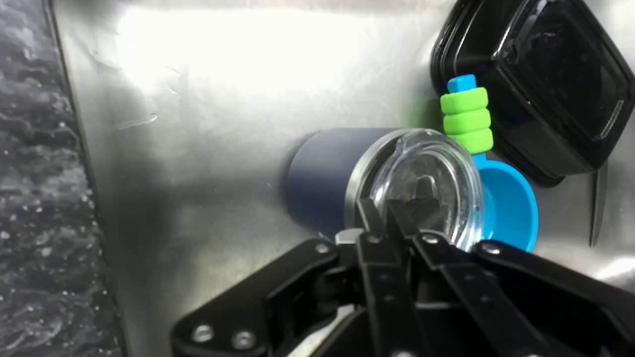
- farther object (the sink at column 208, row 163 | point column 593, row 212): Point column 593, row 212
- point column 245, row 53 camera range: 257 mm
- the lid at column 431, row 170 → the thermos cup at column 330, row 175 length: 58 mm
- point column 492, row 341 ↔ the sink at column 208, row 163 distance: 217 mm
